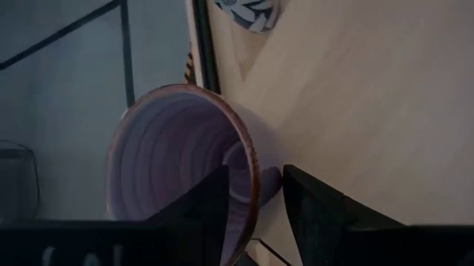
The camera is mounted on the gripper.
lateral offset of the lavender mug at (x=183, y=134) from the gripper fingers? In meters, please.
Left 0.043 meters

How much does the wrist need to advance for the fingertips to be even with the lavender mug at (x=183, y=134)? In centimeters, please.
3.8 centimeters

